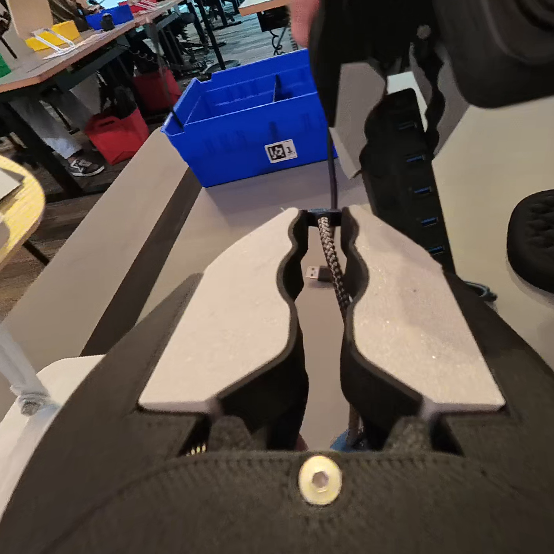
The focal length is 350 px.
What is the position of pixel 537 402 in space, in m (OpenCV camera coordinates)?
(0.048, 0.022, 0.060)

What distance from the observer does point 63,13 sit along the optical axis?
2.576 metres

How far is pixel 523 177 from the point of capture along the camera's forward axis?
346mm

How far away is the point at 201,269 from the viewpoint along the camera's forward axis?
41.5 centimetres

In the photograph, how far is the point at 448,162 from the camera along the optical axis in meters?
0.403

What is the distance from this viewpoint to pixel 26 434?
33.1 cm

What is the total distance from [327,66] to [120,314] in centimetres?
34.2

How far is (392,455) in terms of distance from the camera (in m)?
0.053

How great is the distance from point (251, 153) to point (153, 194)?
185 mm

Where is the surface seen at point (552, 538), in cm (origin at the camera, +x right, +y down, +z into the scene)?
(3.5, 3.3, 4.3)

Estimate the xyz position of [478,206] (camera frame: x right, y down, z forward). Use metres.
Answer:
(0.219, -0.077, 0.342)

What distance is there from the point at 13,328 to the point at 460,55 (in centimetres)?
50.9

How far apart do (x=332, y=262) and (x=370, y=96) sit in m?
0.111

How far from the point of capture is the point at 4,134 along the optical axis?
2.498 meters

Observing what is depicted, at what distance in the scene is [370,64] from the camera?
6.05 inches

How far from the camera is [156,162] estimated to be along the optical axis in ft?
2.137

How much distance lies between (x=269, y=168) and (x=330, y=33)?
1.206 ft
